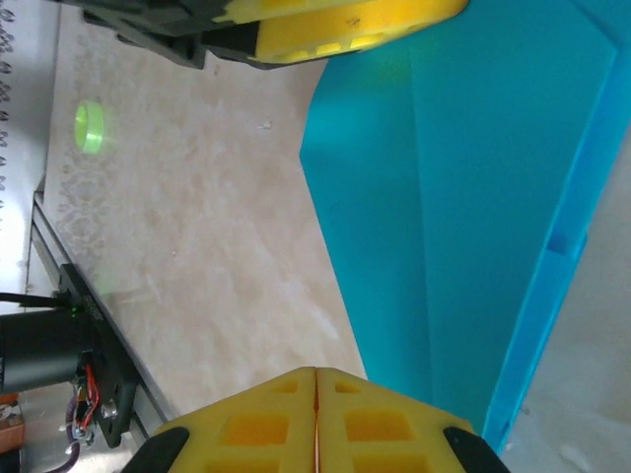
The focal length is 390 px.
Input: Estimate how far from the lens the spot at 566,125 is.
Output: approximately 91 millimetres
Input: what is distance of the spot at 391,201 to the camera
Output: approximately 126 millimetres
Input: Could you estimate how far the spot at 576,73 is from the camera?
Output: approximately 89 millimetres
Input: As seen in the photo, which lies farther from the camera: the spot at 104,117 or the spot at 273,190?
Output: the spot at 104,117
